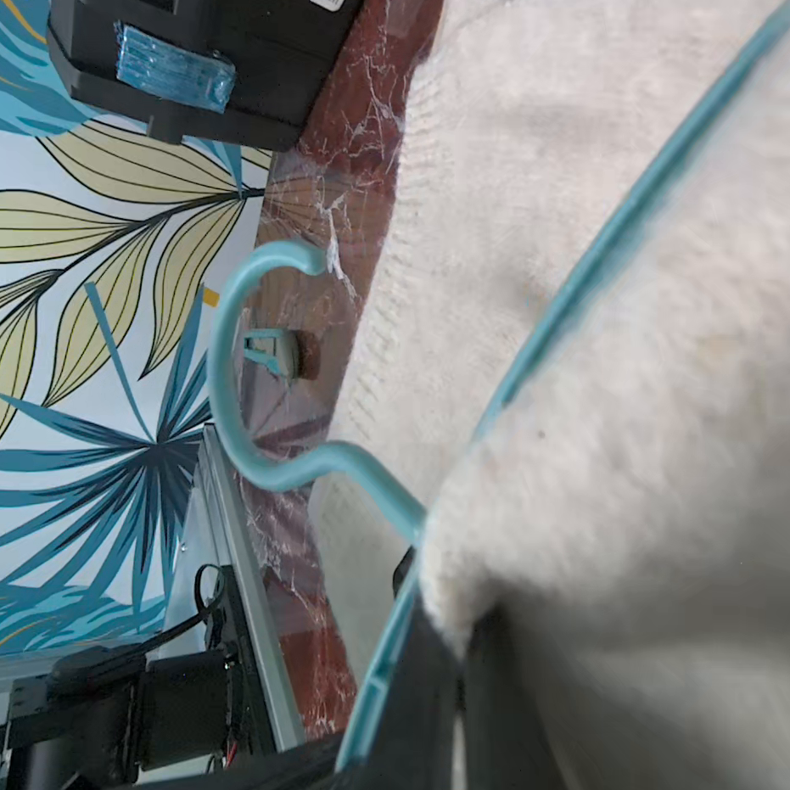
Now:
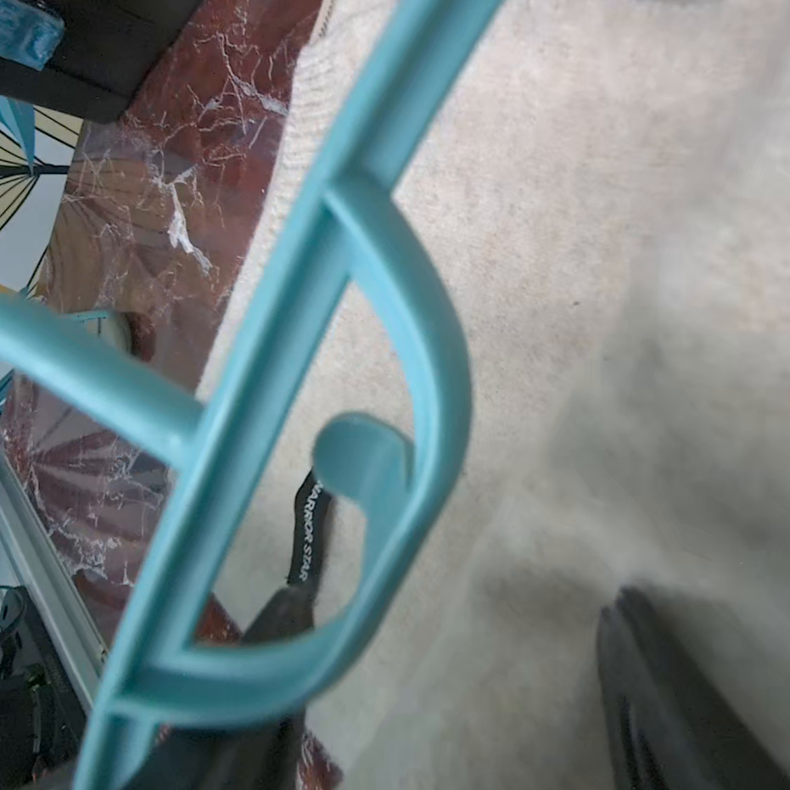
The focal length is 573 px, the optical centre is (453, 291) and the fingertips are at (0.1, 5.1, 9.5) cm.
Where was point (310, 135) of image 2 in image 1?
[419, 167]
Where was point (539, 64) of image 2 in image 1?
[660, 72]
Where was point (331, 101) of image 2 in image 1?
[438, 128]
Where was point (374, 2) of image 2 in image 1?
[482, 7]
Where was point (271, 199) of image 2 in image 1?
[388, 238]
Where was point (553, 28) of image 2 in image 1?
[681, 17]
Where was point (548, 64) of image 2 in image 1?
[673, 71]
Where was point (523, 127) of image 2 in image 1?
[639, 155]
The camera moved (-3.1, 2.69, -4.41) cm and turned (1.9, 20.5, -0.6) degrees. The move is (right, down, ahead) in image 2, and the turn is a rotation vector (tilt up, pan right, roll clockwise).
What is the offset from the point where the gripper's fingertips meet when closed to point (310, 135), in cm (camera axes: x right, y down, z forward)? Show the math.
Match in image 1: (419, 167)
Lens distortion: small
Without the rotation = (419, 167) rotated by (-1.9, -20.5, 0.6) degrees = (202, 175)
Disparity in x = 202 - 310 = -108 px
Pixels from centre = 202 - 453 = -251 px
Depth = (focal length · move right - pixels from centre · move ahead) / disparity = (573 · (-3.1) - (-251) · (-4.41)) / (-108) = (-1776.3 - 1106.91) / (-108) = -2883.21 / (-108) = 26.7 cm
Right of the camera ≈ -6.7 cm
Down from the camera ≈ -6.8 cm
From the fingertips = (right, down, depth) - fingertips = (-6.7, -6.8, 26.7) - (0.1, 5.1, 9.5) = (-6.8, -11.9, 17.2) cm
Between the fingers? no
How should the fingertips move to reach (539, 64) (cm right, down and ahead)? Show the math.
Match in image 1: (660, 72)
Lens distortion: small
Without the rotation = (660, 72) rotated by (-1.9, -20.5, 0.6) degrees = (448, 107)
Disparity in x = 448 - 539 = -91 px
Pixels from centre = 448 - 453 = -5 px
Depth = (focal length · move right - pixels from centre · move ahead) / disparity = (573 · (-3.1) - (-5) · (-4.41)) / (-91) = (-1776.3 - 22.05) / (-91) = -1798.35 / (-91) = 19.8 cm
Right of the camera ≈ 3.0 cm
Down from the camera ≈ -7.3 cm
From the fingertips = (right, down, depth) - fingertips = (3.0, -7.3, 19.8) - (0.1, 5.1, 9.5) = (2.9, -12.4, 10.3) cm
Between the fingers? no
